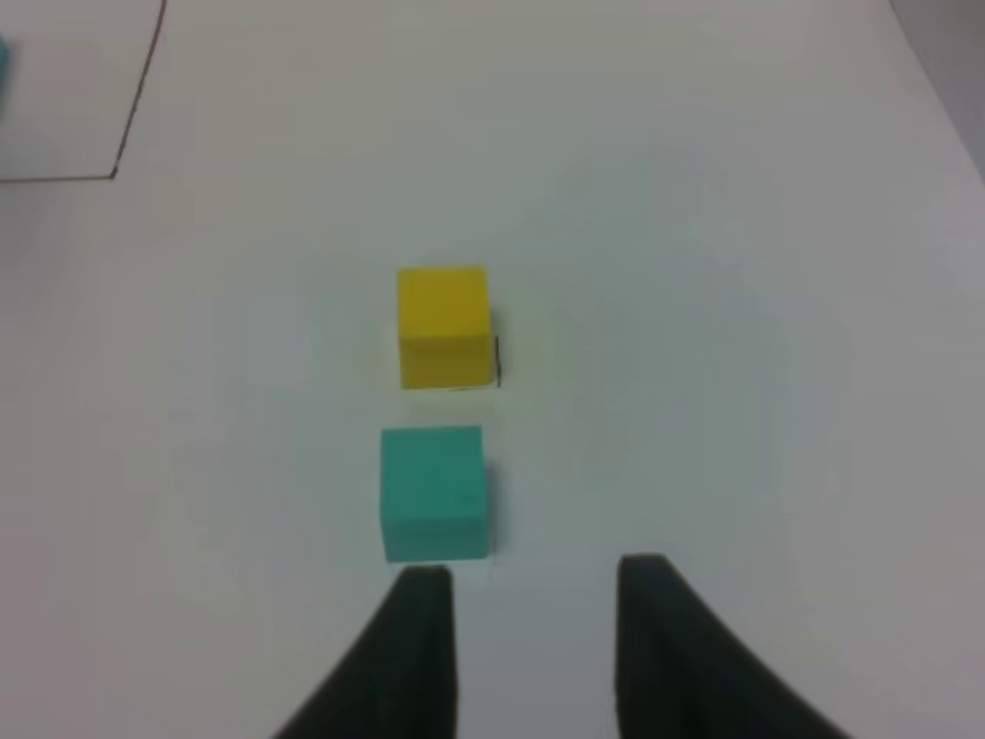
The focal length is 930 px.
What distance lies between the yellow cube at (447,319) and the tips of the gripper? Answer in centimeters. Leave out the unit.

29.2

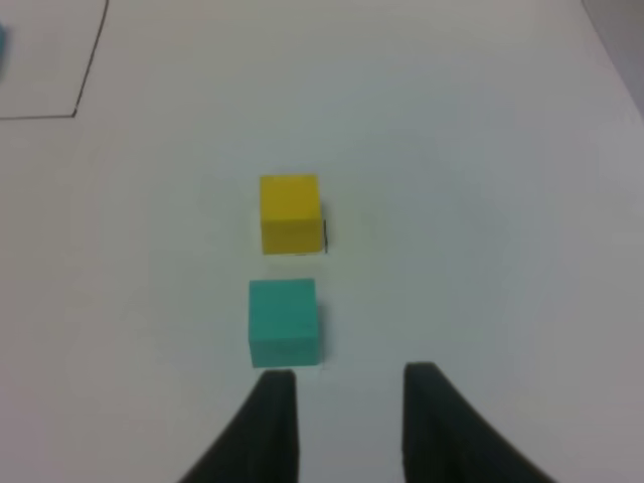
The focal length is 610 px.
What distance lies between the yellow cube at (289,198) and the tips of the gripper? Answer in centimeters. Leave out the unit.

29.9

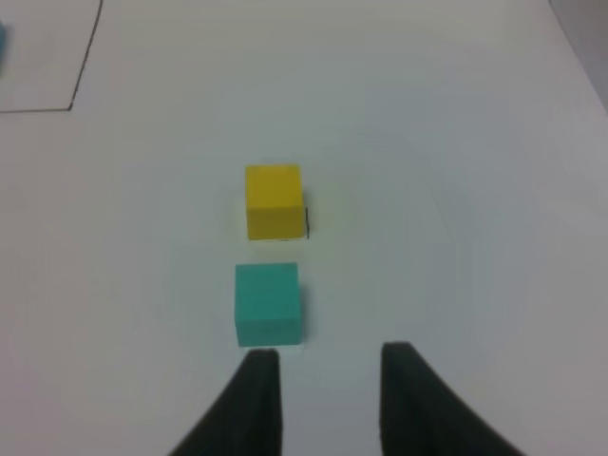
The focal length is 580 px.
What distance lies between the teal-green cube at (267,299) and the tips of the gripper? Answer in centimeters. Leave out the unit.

24.0

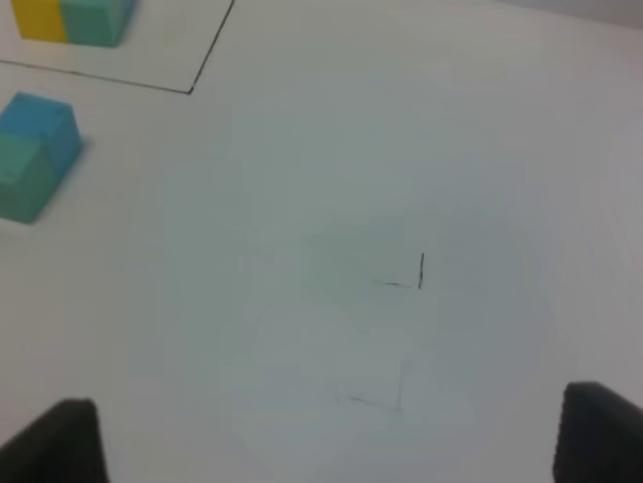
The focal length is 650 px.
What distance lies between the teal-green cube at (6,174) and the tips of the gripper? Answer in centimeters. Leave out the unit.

35.8

